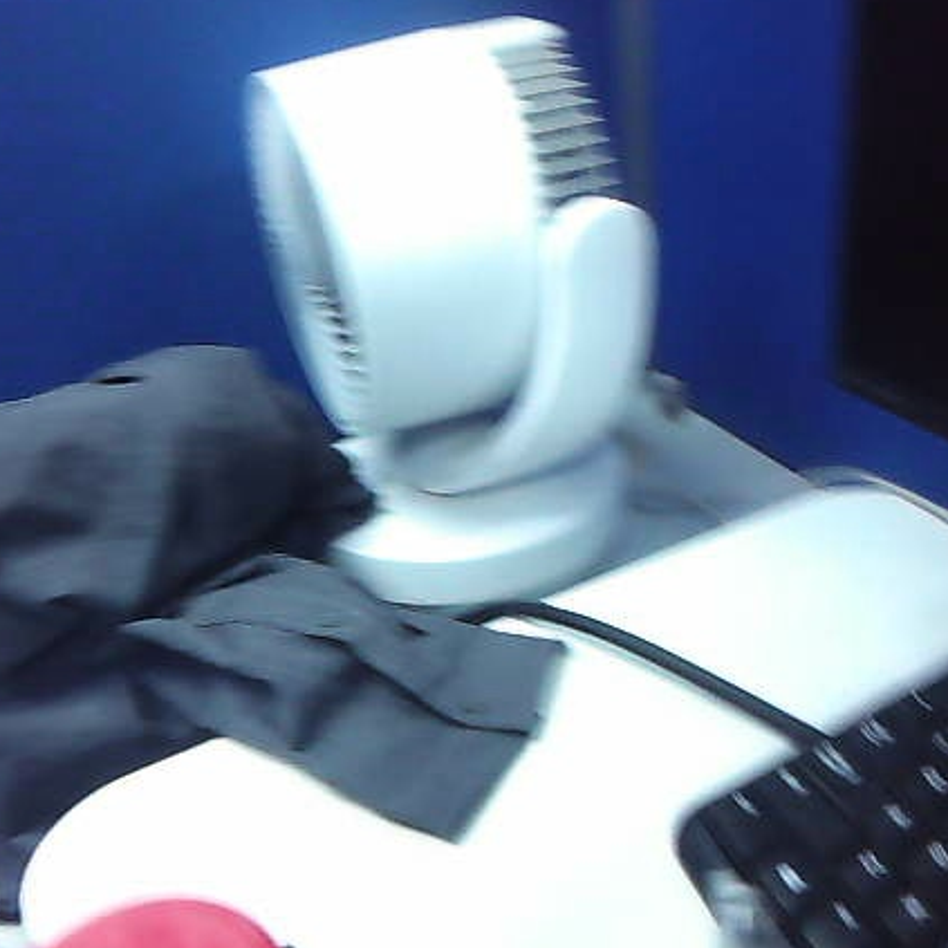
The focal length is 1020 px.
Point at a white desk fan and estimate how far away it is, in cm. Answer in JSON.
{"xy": [462, 274], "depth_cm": 47.9}
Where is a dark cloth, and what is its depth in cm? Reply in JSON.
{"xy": [75, 588], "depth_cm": 45.3}
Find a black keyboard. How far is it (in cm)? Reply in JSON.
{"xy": [946, 857], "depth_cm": 33.0}
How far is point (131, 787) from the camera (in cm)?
44.4
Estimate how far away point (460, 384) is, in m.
0.522
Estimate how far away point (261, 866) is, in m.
0.400
